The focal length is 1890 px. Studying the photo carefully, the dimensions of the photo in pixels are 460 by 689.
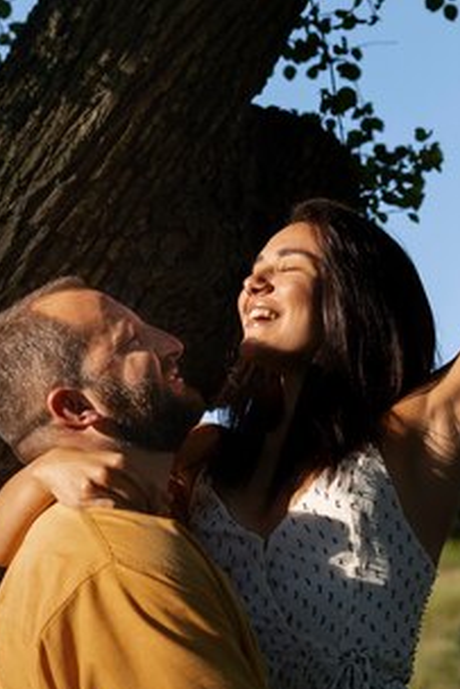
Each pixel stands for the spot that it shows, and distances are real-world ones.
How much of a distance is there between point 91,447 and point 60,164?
1743 mm

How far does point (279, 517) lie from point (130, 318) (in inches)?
17.4

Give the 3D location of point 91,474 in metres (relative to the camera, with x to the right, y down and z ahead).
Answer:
(-0.19, 0.18, 2.65)

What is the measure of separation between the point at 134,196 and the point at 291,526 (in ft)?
5.23

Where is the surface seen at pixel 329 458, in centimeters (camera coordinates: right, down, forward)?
(16, 19, 310)

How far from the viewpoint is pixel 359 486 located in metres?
3.01

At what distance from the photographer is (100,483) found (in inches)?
104

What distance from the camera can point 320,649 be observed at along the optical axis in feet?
9.46

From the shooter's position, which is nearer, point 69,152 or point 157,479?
point 157,479

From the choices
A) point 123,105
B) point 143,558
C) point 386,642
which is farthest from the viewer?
point 123,105

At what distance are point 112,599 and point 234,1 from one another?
224 centimetres

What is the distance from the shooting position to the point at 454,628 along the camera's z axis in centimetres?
2129

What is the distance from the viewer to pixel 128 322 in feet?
9.40

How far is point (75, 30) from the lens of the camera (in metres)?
4.43

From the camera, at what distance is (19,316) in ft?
9.40

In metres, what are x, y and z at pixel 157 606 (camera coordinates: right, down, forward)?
(-0.09, 0.33, 2.41)

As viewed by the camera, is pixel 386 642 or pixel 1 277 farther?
pixel 1 277

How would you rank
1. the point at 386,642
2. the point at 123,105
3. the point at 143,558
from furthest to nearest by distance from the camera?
1. the point at 123,105
2. the point at 386,642
3. the point at 143,558

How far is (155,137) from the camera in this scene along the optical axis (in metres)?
4.39

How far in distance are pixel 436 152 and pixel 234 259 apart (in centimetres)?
75

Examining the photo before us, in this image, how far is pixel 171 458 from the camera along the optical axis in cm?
285

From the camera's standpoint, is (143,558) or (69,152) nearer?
(143,558)

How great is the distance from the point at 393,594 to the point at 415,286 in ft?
1.96
